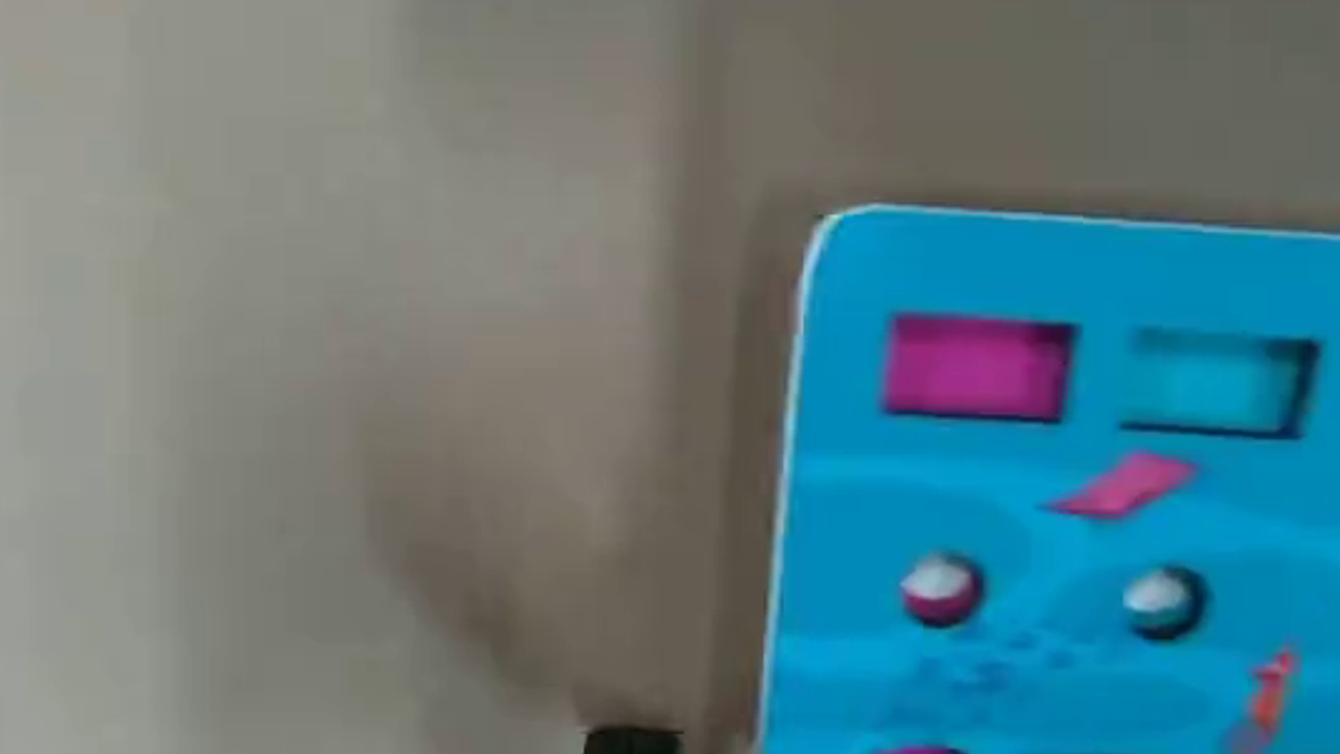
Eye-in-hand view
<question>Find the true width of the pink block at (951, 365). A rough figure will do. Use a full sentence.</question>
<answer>Measured across, the pink block at (951, 365) comes to 13mm.</answer>
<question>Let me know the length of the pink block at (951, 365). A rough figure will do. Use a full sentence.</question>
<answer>The longest measurement of the pink block at (951, 365) is around 24mm.</answer>
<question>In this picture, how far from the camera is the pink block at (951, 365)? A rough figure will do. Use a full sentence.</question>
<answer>The pink block at (951, 365) sits 133mm from the camera.</answer>
